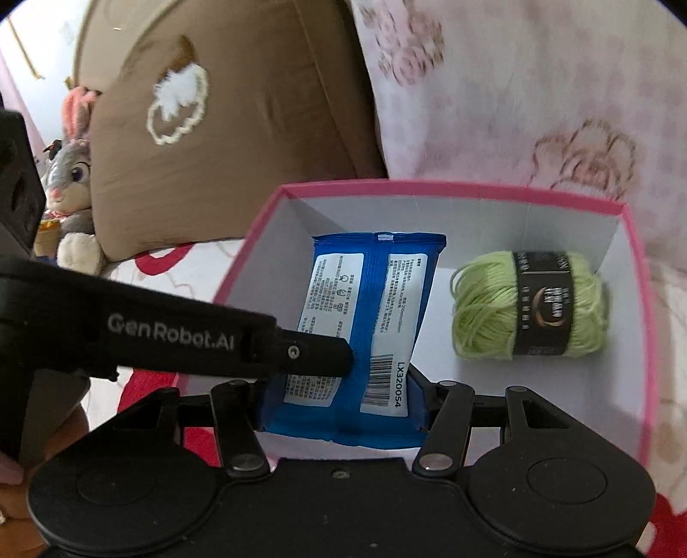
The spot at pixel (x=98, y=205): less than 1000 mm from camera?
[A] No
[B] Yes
B
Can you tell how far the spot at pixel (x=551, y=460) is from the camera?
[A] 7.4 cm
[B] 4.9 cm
B
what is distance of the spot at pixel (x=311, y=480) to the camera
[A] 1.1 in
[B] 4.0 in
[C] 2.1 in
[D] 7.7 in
C
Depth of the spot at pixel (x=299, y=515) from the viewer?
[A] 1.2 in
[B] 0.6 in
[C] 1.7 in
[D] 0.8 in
C
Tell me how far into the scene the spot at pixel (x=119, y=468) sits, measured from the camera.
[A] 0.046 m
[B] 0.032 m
A
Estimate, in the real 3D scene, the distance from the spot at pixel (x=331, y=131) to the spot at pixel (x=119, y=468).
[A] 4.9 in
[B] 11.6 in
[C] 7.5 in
B
